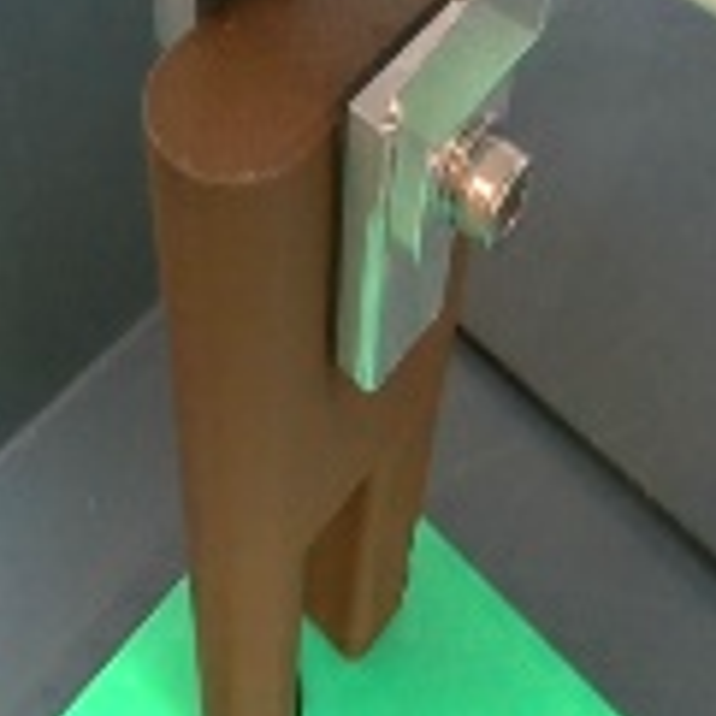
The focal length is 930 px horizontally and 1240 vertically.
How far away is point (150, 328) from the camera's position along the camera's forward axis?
0.364 metres

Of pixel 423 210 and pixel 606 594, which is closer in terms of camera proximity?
pixel 423 210

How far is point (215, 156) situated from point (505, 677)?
17.1cm

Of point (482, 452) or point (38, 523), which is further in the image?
point (482, 452)

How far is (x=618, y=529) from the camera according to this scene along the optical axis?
338mm

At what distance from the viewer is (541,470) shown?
348mm

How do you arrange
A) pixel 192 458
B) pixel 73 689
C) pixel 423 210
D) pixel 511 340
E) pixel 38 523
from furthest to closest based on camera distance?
pixel 511 340, pixel 38 523, pixel 73 689, pixel 192 458, pixel 423 210

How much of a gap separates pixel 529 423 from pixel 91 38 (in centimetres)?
18.9

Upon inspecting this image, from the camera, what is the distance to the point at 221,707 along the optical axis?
20.0 cm

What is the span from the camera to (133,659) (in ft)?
0.794

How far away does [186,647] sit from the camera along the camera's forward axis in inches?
9.66

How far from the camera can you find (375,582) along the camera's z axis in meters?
0.226

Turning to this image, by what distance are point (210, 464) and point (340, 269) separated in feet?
0.108

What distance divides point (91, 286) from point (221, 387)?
22.4 cm

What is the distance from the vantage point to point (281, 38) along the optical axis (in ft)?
0.413

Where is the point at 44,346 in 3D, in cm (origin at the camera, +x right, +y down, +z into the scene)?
(-11.6, -0.3, 33.2)

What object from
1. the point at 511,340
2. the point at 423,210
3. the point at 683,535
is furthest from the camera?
the point at 511,340

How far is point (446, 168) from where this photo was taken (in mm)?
115

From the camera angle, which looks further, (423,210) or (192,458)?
(192,458)

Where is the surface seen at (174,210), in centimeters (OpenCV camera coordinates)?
(-2.4, -1.4, 11.8)

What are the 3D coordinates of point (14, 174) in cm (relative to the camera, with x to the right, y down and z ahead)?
(-11.4, -4.6, 30.0)

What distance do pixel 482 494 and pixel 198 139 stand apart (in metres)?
0.241
